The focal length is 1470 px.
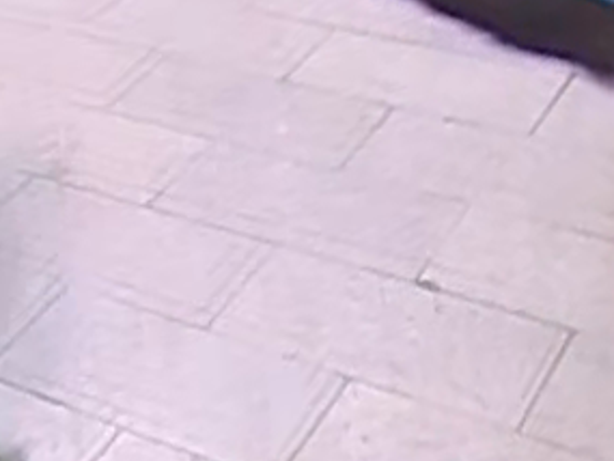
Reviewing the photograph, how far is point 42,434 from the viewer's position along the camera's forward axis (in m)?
0.870

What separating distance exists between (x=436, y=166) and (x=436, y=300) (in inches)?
5.80

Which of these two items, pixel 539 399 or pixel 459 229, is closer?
pixel 539 399

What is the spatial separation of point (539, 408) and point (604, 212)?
0.222 m

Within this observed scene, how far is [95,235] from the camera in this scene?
1.058m

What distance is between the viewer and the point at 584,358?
0.936m

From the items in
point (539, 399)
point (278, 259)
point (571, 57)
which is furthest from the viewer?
point (571, 57)

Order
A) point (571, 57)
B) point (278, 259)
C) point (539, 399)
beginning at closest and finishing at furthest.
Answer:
point (539, 399)
point (278, 259)
point (571, 57)

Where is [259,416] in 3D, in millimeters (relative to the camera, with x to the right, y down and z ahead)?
(-29, 110, 884)

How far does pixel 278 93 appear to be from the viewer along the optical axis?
4.010ft

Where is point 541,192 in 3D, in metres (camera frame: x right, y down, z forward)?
(0.166, -0.028, 1.088)

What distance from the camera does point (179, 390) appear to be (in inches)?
35.44

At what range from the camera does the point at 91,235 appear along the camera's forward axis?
41.57 inches

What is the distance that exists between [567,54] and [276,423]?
506mm

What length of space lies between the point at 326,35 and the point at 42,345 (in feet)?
1.670

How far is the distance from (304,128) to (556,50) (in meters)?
0.237

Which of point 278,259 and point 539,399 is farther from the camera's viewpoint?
point 278,259

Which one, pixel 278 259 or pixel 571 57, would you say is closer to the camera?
pixel 278 259

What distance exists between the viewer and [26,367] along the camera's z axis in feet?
3.041

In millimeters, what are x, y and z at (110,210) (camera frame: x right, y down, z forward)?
(-145, -15, 1086)

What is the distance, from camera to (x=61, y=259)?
103.5 centimetres

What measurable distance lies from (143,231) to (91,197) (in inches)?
2.70

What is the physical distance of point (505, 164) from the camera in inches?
44.09
